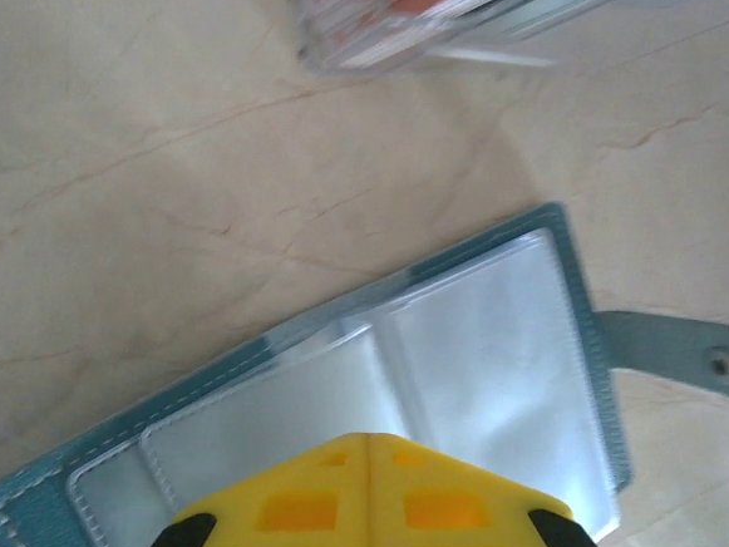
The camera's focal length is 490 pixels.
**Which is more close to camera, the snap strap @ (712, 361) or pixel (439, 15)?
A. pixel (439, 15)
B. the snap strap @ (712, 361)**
A

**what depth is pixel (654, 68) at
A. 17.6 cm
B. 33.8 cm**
A

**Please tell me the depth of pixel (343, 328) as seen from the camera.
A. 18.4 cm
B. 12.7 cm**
B

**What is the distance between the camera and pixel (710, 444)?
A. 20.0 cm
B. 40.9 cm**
A

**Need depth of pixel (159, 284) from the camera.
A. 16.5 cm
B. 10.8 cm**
B

